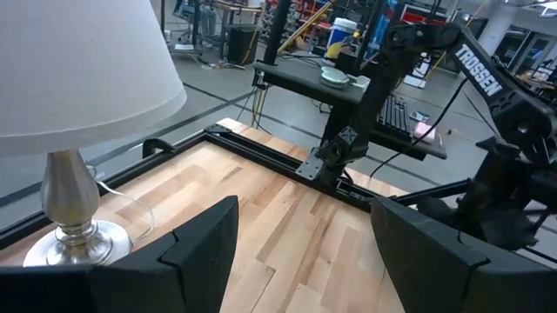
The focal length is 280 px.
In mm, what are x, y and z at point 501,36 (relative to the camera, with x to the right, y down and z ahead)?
(3649, -2021, 4604)

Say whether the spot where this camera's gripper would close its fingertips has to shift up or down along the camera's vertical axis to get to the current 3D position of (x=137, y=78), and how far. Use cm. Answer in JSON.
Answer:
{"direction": "up", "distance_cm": 8.6}

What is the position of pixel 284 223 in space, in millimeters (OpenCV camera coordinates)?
(7, 134, 592)

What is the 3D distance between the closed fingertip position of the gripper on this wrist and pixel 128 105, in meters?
0.189

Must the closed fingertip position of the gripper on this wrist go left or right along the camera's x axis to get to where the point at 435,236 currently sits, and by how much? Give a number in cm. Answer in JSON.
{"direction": "right", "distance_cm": 3.0}

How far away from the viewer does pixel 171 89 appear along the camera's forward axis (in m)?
0.275

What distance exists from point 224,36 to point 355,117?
428.5cm

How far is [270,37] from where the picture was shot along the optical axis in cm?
107.8

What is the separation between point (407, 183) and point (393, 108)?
1.672 m

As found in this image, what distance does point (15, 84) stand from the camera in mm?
180

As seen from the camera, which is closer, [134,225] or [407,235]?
[407,235]

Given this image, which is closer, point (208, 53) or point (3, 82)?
point (3, 82)

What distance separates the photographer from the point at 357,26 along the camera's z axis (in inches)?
51.02

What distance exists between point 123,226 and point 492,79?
0.639 metres

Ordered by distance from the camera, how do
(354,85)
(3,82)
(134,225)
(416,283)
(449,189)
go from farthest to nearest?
1. (354,85)
2. (449,189)
3. (134,225)
4. (3,82)
5. (416,283)

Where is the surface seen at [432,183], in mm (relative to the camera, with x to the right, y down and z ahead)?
(1501, 236, 2766)

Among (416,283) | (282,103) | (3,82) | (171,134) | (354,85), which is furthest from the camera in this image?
(282,103)

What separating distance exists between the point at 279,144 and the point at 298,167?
0.431ft

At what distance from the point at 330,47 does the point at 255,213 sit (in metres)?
1.041

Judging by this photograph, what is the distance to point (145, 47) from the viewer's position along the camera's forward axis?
0.798ft

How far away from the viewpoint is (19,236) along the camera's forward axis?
42.4 centimetres

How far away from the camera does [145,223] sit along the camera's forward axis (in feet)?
1.661

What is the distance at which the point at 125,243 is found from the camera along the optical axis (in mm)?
425

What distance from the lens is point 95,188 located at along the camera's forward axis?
0.355 metres

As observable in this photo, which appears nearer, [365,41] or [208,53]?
[365,41]

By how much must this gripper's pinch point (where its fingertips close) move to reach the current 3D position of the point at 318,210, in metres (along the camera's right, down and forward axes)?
(0.078, 0.101, 0.542)

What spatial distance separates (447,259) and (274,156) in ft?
2.404
